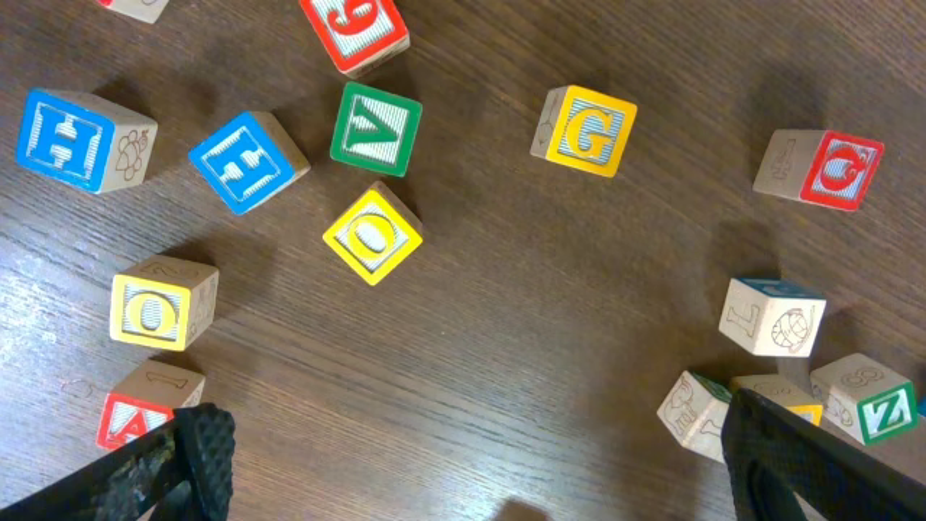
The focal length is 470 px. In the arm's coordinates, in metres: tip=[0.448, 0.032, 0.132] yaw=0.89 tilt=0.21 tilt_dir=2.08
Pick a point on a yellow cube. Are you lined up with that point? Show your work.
Yellow cube: pixel (374, 233)
Spot straight below the gripper: (438, 257)
Offset right in the image: about -0.027 m
Offset up in the image: about 0.018 m
Image right, in the arm's axes = (cos(yaw), sin(yaw)) = (cos(0.89), sin(0.89)) = (0.629, 0.777)
Image up, in the arm's axes = (-sin(yaw), cos(yaw)) = (-0.777, 0.629)
Move = offset right * image right + offset up * image up = -0.027 * (0.629, 0.777) + 0.018 * (-0.777, 0.629) = (-0.031, -0.010) m
Goal = tip + move = (0.448, 0.032) + (-0.031, -0.010) = (0.417, 0.022) m
Length of the move = sqrt((-0.031)^2 + (-0.010)^2) = 0.033 m
Lined up (within 0.02 m)? 0.033 >= 0.02, so no
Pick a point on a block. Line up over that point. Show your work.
Block: pixel (84, 136)
Spot straight below the gripper: (438, 257)
Offset right in the image: about -0.133 m
Offset up in the image: about 0.056 m
Image right, in the arm's axes = (cos(yaw), sin(yaw)) = (cos(0.89), sin(0.89)) = (0.629, 0.777)
Image up, in the arm's axes = (-sin(yaw), cos(yaw)) = (-0.777, 0.629)
Move = offset right * image right + offset up * image up = -0.133 * (0.629, 0.777) + 0.056 * (-0.777, 0.629) = (-0.127, -0.068) m
Goal = tip + move = (0.448, 0.032) + (-0.127, -0.068) = (0.321, -0.036) m
Length of the move = sqrt((-0.127)^2 + (-0.068)^2) = 0.144 m
Lined up already (within 0.02 m)? 0.144 >= 0.02, so no
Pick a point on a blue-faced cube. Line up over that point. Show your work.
Blue-faced cube: pixel (249, 159)
Spot straight below the gripper: (438, 257)
Offset right in the image: about -0.073 m
Offset up in the image: about 0.048 m
Image right, in the arm's axes = (cos(yaw), sin(yaw)) = (cos(0.89), sin(0.89)) = (0.629, 0.777)
Image up, in the arm's axes = (-sin(yaw), cos(yaw)) = (-0.777, 0.629)
Move = offset right * image right + offset up * image up = -0.073 * (0.629, 0.777) + 0.048 * (-0.777, 0.629) = (-0.083, -0.027) m
Goal = tip + move = (0.448, 0.032) + (-0.083, -0.027) = (0.365, 0.005) m
Length of the move = sqrt((-0.083)^2 + (-0.027)^2) = 0.087 m
Lined up already (within 0.02 m)? 0.087 >= 0.02, so no
